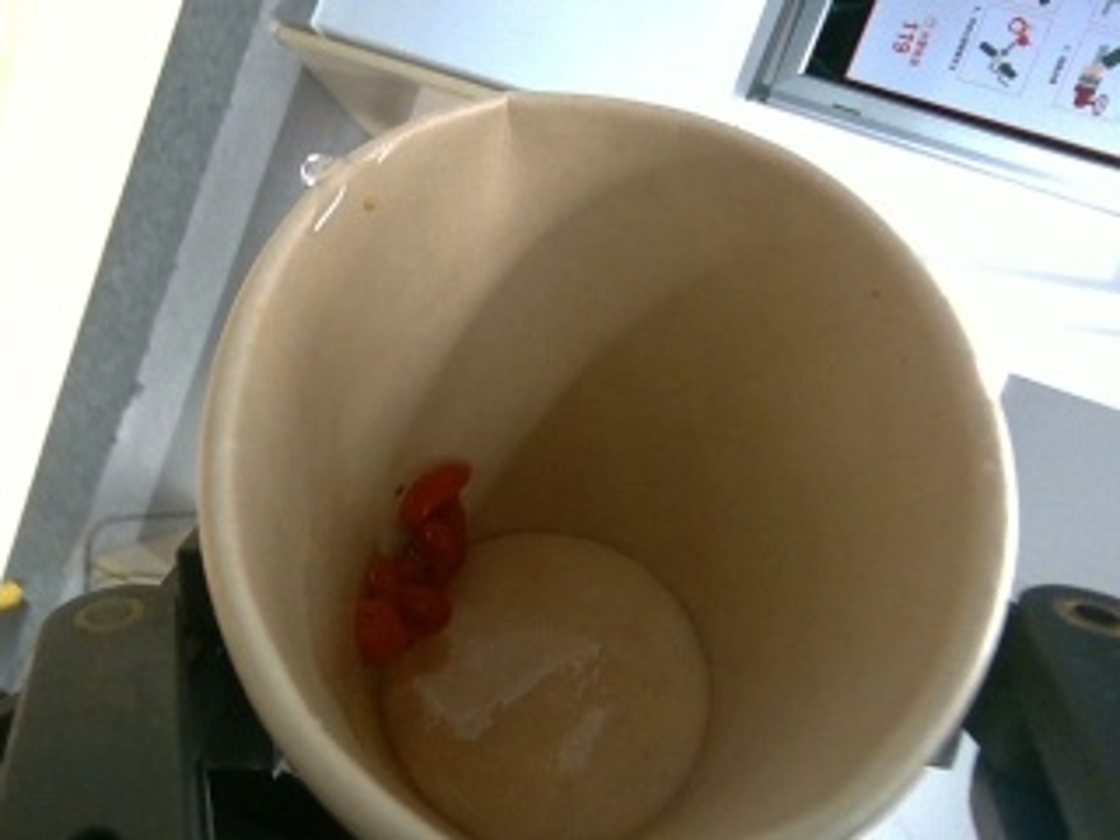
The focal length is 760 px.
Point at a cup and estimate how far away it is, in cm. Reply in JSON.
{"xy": [575, 295], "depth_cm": 12.5}
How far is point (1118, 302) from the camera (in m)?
1.346
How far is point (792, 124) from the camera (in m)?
1.340
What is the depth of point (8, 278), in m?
0.376
